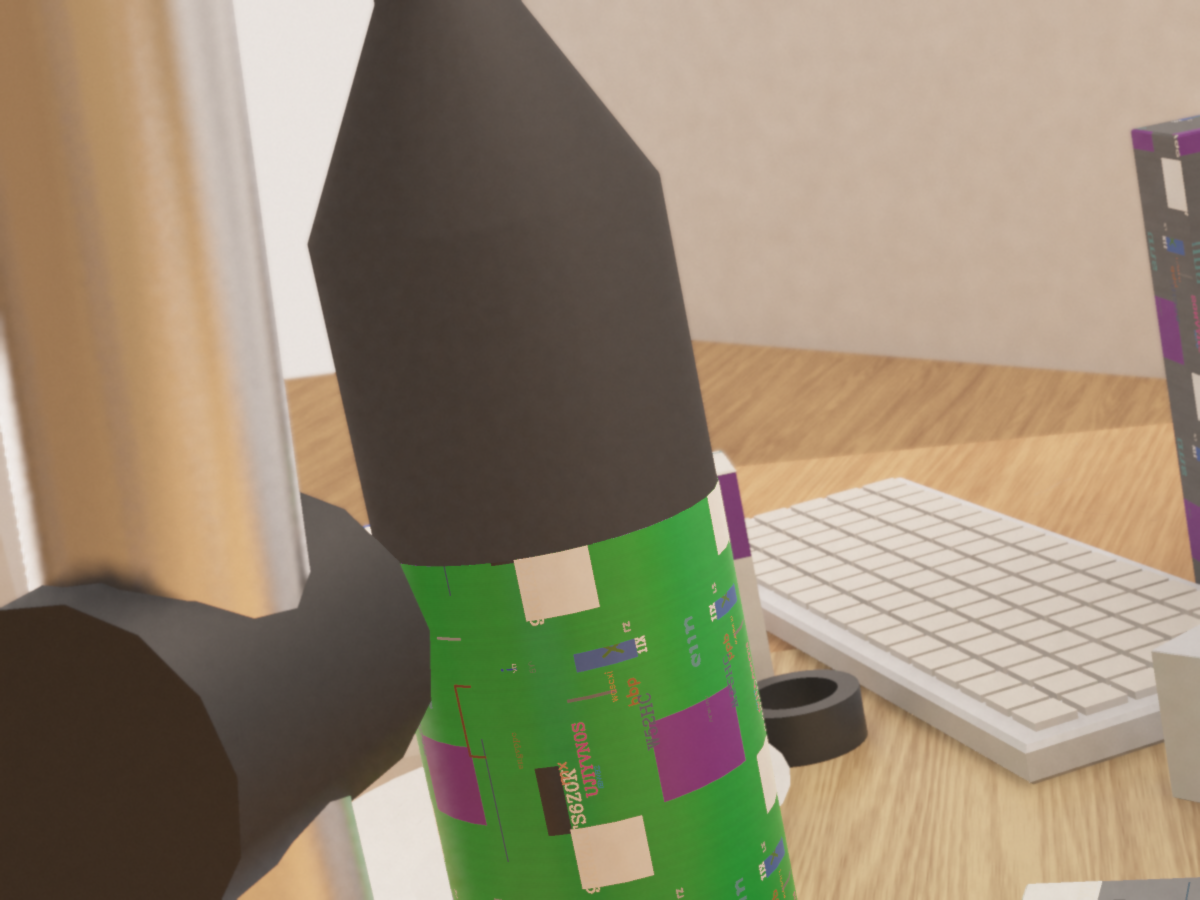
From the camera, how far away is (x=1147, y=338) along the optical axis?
4.122 meters

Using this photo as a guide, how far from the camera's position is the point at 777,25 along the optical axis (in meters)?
4.813

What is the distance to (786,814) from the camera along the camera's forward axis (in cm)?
75.7

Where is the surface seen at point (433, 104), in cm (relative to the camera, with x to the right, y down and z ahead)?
(-3.8, -7.9, 52.3)

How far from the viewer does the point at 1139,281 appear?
4099mm

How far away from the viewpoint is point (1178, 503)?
3.349ft

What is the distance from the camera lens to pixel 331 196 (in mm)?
538

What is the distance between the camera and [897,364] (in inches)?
184.88

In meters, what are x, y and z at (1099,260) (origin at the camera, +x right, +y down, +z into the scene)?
(0.916, -0.348, 4.173)

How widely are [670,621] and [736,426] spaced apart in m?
3.885

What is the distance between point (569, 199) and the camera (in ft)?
1.703

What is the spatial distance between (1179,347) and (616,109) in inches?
183.95

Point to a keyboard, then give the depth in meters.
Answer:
[975, 621], 0.864 meters

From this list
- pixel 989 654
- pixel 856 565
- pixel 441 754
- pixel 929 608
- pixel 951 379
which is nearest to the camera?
pixel 441 754

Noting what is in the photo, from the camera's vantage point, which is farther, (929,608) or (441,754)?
(929,608)

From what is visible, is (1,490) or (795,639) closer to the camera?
(795,639)

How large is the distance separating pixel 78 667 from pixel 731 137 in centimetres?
481.1

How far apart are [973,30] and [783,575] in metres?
3.485
